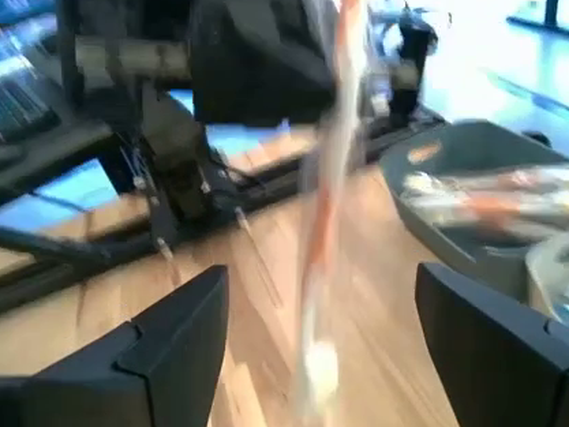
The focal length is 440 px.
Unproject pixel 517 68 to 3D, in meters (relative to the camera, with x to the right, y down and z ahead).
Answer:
(1.365, -0.847, 2.531)

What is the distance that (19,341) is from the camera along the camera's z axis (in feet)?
1.695

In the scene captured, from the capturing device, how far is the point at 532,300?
34.6cm

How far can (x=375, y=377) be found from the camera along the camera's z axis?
38.0 cm

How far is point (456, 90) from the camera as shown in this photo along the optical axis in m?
2.529

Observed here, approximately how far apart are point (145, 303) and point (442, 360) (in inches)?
18.65

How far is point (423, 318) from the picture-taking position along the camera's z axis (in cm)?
10.0

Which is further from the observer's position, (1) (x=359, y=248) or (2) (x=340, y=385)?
(1) (x=359, y=248)

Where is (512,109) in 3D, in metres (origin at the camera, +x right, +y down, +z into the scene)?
(1.165, -0.531, 2.220)

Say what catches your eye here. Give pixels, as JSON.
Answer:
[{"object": "held toothbrush", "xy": [329, 217]}]

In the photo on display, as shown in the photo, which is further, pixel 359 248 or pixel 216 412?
pixel 359 248

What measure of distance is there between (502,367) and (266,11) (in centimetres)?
16.8

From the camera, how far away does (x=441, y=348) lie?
0.302 ft

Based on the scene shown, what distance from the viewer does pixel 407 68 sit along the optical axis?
0.798 feet

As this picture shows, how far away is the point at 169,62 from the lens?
0.644 feet

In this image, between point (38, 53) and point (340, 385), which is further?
point (38, 53)

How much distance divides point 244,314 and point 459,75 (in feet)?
8.684

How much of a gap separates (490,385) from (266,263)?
1.482 ft
